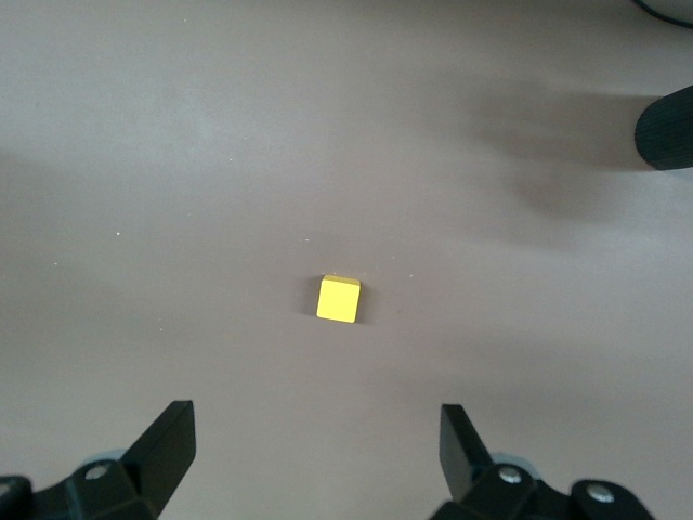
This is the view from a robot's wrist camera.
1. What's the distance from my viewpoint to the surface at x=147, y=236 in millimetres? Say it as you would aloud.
Five hundred eighty-one millimetres
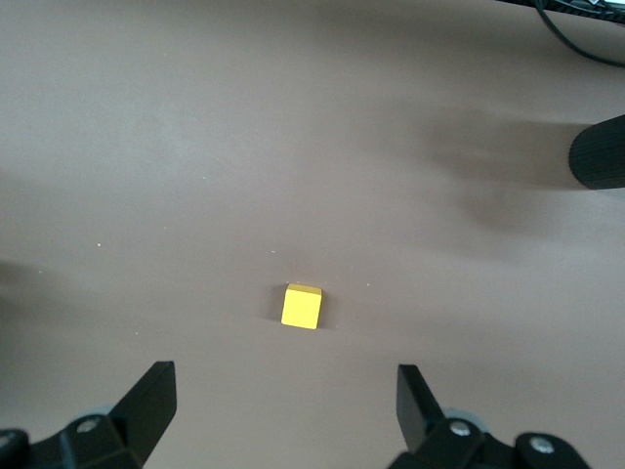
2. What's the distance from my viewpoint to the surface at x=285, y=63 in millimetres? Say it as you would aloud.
Five hundred forty-nine millimetres
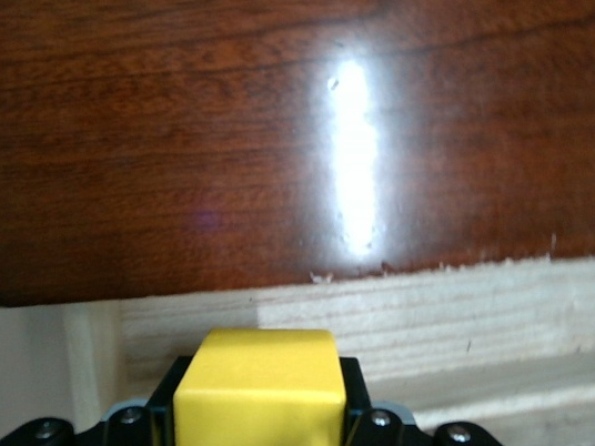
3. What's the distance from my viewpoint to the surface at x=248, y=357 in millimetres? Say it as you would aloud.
One hundred forty-five millimetres
